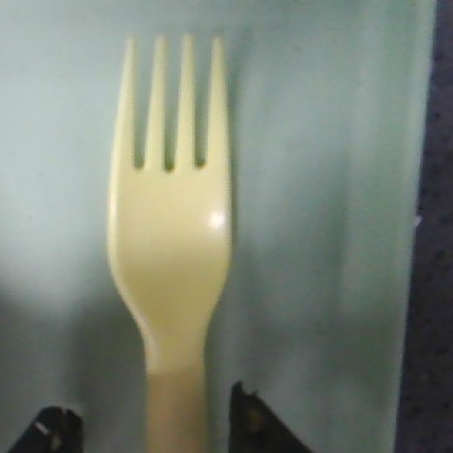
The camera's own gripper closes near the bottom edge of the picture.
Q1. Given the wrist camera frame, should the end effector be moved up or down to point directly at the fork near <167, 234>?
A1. Up

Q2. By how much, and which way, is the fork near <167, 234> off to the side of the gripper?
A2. Right 0.002m

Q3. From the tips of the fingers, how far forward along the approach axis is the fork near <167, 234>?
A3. 0.017m

